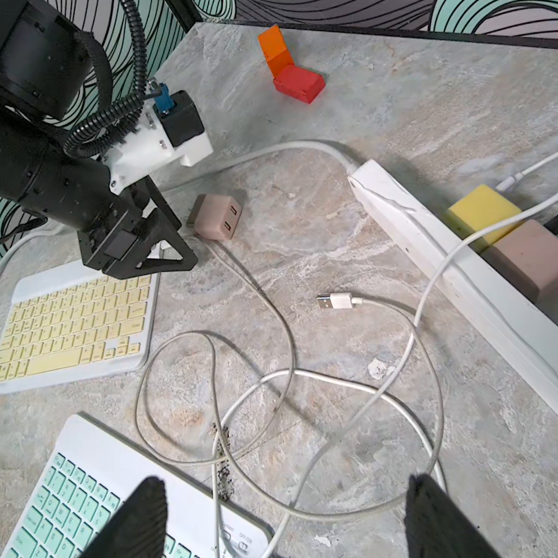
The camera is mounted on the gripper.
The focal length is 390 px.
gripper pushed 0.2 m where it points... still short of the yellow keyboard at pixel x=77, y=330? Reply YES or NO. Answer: YES
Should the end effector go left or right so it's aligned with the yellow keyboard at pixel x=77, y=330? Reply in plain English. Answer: The side of the gripper that the yellow keyboard at pixel x=77, y=330 is on is the left.
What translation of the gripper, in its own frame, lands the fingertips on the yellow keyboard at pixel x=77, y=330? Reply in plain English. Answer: The fingertips will meet the yellow keyboard at pixel x=77, y=330 after a gripper-frame move of 0.235 m to the left, 0.166 m down and 0.311 m forward.
